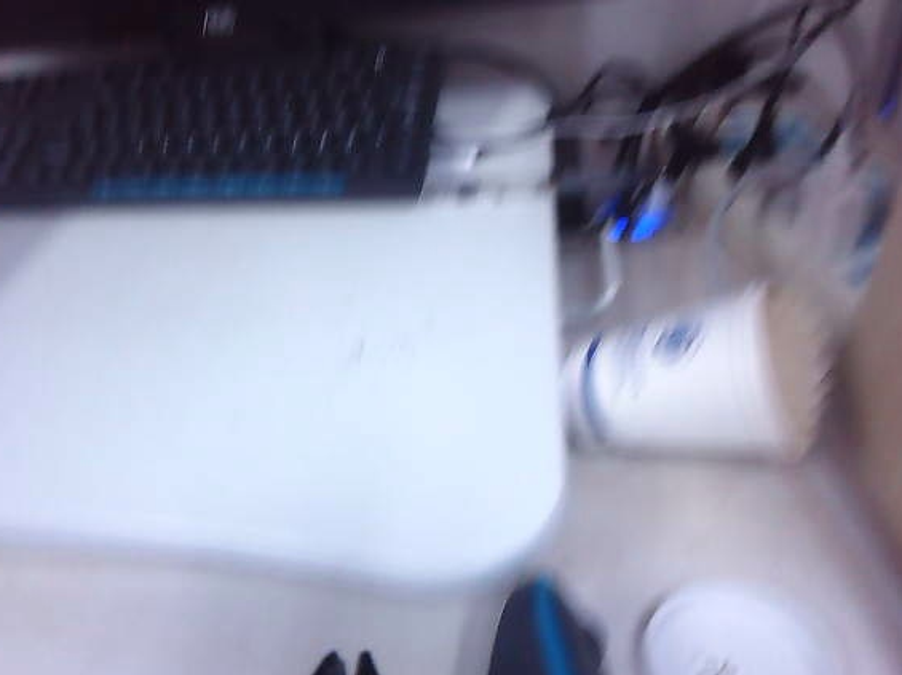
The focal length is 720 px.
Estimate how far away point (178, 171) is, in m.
0.485
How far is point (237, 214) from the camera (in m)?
0.484
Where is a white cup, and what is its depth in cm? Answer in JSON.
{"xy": [685, 383], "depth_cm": 30.8}
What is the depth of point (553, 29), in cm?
55.0
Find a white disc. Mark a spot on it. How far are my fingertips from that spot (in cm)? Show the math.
Where the fingertips would meet: pixel (353, 663), depth ≈ 9.6 cm
White disc: pixel (738, 645), depth ≈ 28.9 cm
Ahead = object depth − fingertip depth = 28.9 − 9.6 = 19.3 cm
Right of the fingertips ≈ 13.5 cm
Down from the fingertips ≈ 6.8 cm
Total distance = √(ahead² + right² + down²) = √(19.3² + 13.5² + 6.8²) = 24.5 cm
